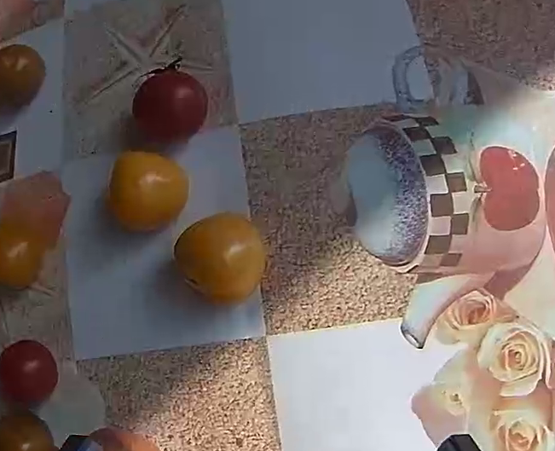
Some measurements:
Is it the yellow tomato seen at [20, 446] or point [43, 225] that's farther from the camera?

point [43, 225]

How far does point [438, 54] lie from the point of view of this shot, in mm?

about 163mm

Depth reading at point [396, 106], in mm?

about 161mm

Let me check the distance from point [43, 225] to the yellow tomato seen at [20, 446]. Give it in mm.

about 74mm

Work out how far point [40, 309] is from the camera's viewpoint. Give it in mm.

about 162mm

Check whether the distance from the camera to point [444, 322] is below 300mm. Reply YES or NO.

YES

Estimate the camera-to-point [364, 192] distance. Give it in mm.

about 156mm

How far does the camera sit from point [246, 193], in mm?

about 161mm

